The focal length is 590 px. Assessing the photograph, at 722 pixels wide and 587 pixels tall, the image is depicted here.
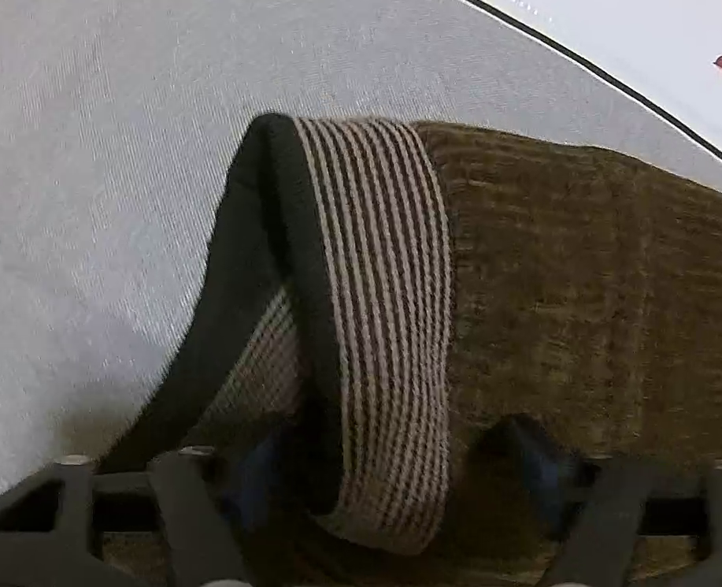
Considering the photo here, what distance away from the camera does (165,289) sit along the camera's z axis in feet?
0.69

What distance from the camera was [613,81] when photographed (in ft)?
0.87

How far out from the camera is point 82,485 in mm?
86

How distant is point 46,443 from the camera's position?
0.19 meters

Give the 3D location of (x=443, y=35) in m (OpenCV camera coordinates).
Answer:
(0.037, -0.118, 0.250)

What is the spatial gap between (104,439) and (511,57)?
23.9 centimetres

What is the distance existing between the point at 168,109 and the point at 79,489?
0.575ft

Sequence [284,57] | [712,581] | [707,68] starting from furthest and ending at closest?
1. [707,68]
2. [284,57]
3. [712,581]

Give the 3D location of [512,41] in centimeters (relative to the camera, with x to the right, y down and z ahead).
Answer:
(7.1, -12.0, 25.7)

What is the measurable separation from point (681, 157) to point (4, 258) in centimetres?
31.7

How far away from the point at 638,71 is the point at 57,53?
28.4 centimetres

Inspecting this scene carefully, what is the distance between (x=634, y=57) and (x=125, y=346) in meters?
0.28

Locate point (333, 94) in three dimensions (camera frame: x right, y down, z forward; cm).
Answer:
(-1.2, -8.2, 23.5)

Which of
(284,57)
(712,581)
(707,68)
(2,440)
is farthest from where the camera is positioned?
(707,68)

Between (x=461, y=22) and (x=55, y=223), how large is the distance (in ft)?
0.65

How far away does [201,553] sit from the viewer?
0.232ft

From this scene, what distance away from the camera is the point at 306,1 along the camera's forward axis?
0.788 ft

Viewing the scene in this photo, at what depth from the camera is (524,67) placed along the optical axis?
0.26 metres

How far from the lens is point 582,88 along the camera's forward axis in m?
0.26

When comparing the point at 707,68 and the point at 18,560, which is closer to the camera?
the point at 18,560

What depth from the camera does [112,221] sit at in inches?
8.31

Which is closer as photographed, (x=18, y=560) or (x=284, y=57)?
(x=18, y=560)

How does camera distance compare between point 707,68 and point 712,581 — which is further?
point 707,68
